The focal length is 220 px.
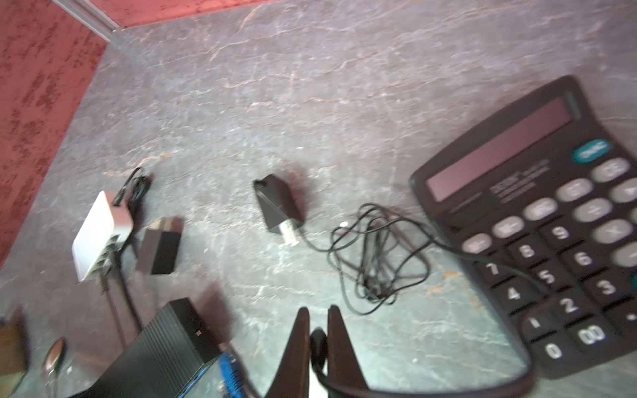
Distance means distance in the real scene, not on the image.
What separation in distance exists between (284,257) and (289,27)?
0.29 m

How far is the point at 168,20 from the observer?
487 mm

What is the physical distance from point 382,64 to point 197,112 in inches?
10.71

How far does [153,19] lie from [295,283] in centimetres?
63.9

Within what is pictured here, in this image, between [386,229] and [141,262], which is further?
[141,262]

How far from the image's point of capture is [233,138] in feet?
0.98

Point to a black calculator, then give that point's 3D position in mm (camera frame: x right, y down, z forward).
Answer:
(551, 224), at (151, 19, 142)

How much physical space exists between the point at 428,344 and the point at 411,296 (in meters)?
0.03

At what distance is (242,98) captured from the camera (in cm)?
31.3

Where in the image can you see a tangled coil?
[376, 254]

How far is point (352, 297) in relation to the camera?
0.20m

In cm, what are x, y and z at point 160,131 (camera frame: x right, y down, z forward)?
(-25.1, -9.3, 36.4)

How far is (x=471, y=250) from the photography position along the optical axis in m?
0.15

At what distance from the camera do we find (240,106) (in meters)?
0.31

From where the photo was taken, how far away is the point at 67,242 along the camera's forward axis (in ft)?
1.26

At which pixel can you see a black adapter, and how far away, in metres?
(277, 203), 0.207 metres

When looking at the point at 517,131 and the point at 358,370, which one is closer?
the point at 358,370

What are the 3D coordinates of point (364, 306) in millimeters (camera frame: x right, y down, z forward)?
(43, 91, 192)

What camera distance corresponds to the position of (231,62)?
340 mm

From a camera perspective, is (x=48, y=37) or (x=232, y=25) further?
(x=48, y=37)
